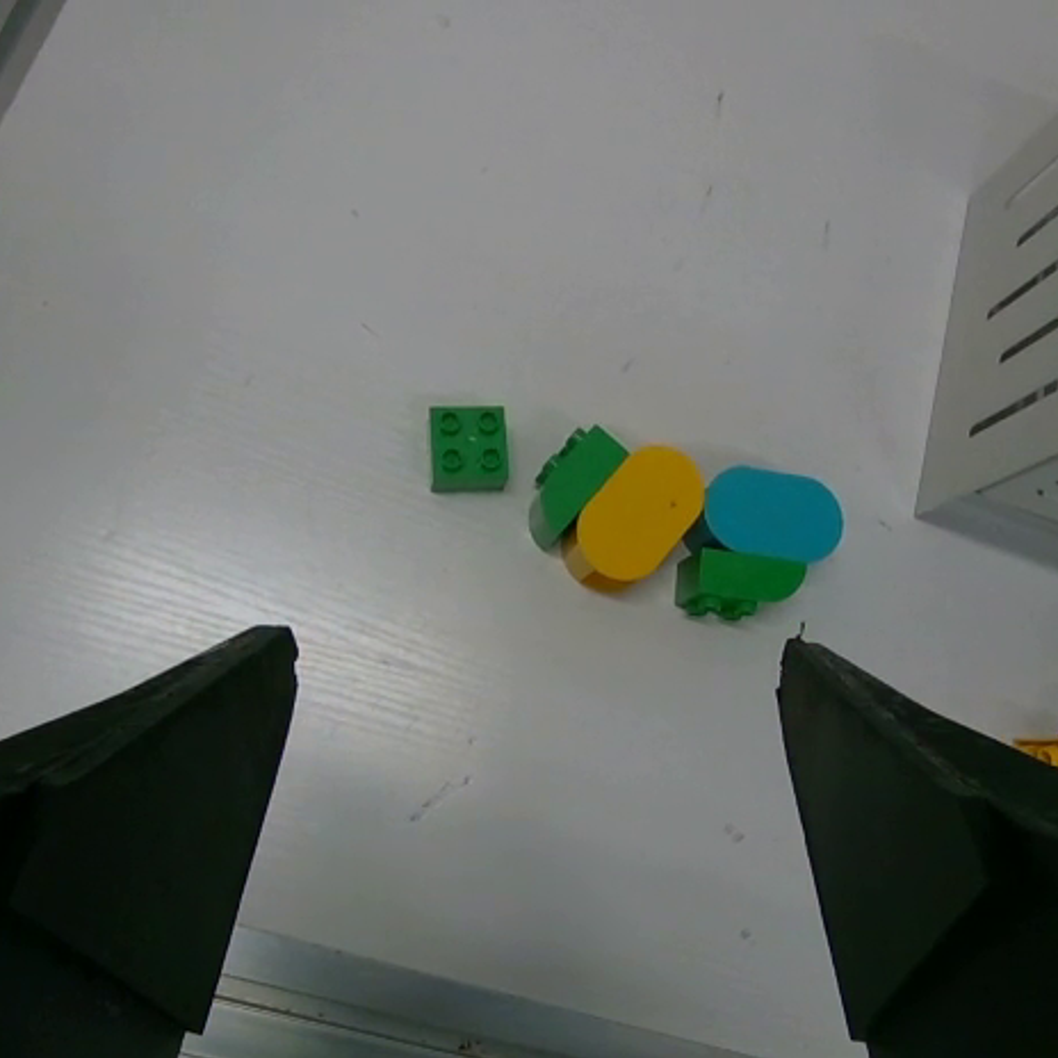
Would the single green brick go between two walls 70 mm apart?
yes
Can you tell how far the single green brick is from the camera? (Unit: millimetres)
roughly 370 mm
